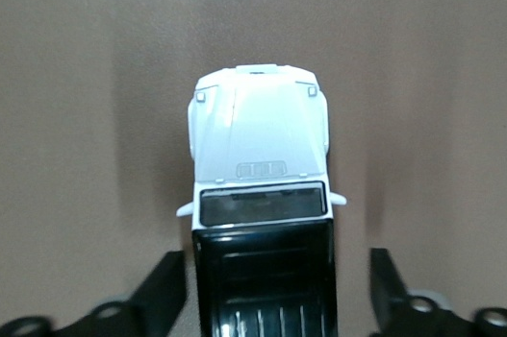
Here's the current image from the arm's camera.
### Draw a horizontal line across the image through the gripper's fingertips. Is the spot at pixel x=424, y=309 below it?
yes

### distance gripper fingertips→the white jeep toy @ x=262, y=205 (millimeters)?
~58mm

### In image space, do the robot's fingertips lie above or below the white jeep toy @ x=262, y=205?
below

